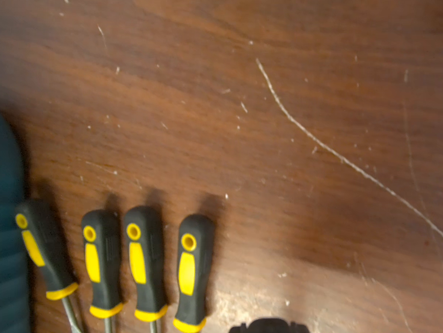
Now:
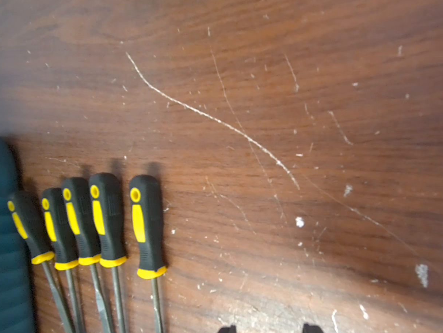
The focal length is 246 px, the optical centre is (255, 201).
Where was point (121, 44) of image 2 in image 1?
[248, 43]
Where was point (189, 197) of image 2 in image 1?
[322, 270]
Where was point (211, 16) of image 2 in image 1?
[415, 54]
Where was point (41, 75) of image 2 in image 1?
[87, 42]
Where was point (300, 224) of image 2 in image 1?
out of view
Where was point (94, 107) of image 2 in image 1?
[182, 116]
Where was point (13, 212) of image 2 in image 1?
[25, 230]
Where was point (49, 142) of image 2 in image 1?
[91, 141]
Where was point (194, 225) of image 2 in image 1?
[324, 305]
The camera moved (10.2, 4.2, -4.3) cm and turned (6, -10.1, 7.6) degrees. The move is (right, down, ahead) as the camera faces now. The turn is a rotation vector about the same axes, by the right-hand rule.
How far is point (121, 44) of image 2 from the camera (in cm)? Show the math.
Same point in image 1: (248, 43)
Lens distortion: small, but non-square pixels can throw off triangulation
Depth ≈ 16.8 cm
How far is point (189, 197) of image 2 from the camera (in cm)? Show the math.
Same point in image 1: (322, 270)
Lens distortion: small, but non-square pixels can throw off triangulation
Depth ≈ 15.5 cm
